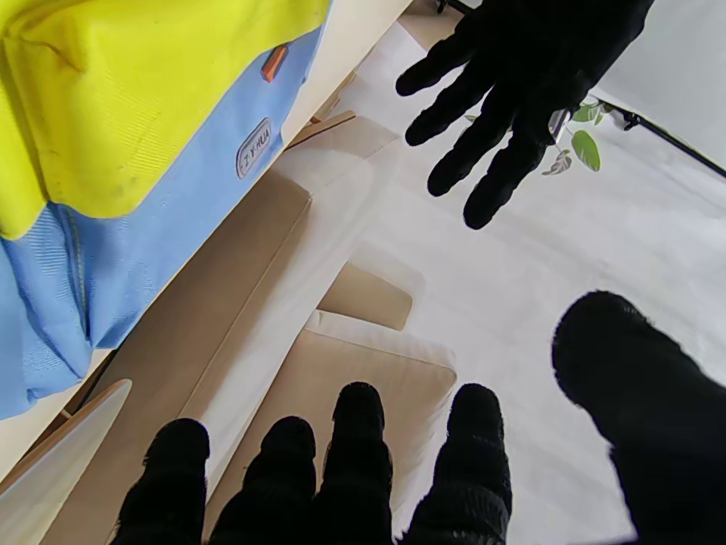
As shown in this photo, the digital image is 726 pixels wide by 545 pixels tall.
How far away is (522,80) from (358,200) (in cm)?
43.9

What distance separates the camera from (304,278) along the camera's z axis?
58.8cm

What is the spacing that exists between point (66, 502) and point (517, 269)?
675 millimetres

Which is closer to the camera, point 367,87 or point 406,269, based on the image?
point 406,269

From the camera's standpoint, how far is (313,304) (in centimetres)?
57.2

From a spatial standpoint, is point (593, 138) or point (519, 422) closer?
point (519, 422)

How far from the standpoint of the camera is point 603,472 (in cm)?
57.2

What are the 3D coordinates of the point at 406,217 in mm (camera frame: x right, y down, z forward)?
(72, -92, 690)

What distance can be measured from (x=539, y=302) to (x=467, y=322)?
0.139 metres

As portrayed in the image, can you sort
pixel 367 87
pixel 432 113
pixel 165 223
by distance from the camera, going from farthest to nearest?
pixel 367 87
pixel 432 113
pixel 165 223

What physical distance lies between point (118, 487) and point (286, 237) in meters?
0.368

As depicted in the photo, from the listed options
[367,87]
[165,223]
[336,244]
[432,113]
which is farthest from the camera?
[367,87]

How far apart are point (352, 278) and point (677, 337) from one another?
0.562m

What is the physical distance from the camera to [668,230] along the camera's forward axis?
32.65 inches

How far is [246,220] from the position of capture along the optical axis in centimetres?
61.5

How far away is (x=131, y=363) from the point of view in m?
0.500

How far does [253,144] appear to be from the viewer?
0.966ft

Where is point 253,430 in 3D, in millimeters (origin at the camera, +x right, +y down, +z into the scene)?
(-135, 195, 511)

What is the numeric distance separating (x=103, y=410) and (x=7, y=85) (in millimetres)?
475

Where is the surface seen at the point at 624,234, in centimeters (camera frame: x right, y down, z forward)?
(50.4, -7.4, 79.4)

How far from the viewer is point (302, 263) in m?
0.600

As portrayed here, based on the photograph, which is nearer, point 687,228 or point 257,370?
point 257,370

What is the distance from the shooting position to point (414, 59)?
90.4 cm
